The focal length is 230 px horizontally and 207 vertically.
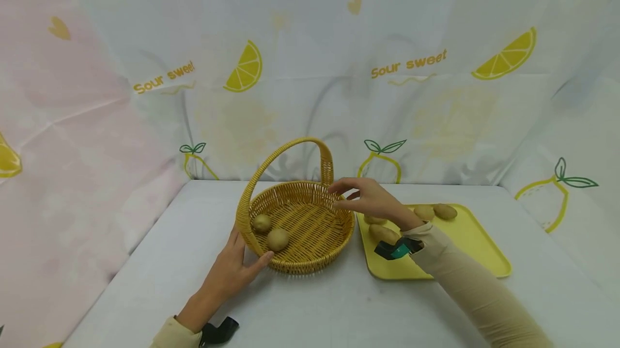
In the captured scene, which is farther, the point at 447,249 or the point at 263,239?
the point at 263,239

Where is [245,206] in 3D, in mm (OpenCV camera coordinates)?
(-104, 53, 338)

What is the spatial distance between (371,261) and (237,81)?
0.520m

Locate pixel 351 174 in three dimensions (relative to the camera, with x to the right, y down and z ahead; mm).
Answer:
(108, 2, 693)

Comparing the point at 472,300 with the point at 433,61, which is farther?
the point at 433,61

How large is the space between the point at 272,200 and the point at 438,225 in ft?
1.386

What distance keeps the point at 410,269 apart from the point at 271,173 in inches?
18.21

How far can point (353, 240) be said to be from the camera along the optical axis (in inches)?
21.25

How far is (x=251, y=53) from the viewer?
0.484m

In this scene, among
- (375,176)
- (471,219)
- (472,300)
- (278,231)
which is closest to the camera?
(472,300)

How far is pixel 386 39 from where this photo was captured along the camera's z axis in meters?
0.476

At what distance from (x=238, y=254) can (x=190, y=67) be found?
0.477 metres

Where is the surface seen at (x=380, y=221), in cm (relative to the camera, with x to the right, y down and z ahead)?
(15.7, 12.7, 55.5)

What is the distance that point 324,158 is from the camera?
50.9 centimetres

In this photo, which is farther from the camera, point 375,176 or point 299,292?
point 375,176

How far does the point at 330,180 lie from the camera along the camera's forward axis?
0.549 metres

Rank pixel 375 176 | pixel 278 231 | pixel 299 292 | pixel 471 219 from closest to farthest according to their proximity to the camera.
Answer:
1. pixel 299 292
2. pixel 278 231
3. pixel 471 219
4. pixel 375 176

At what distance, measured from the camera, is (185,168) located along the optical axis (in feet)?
2.327

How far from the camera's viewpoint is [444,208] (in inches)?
22.25

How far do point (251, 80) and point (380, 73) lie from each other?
0.961 ft

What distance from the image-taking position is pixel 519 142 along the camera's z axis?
582 mm

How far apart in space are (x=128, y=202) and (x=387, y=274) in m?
0.604

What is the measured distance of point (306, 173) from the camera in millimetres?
706
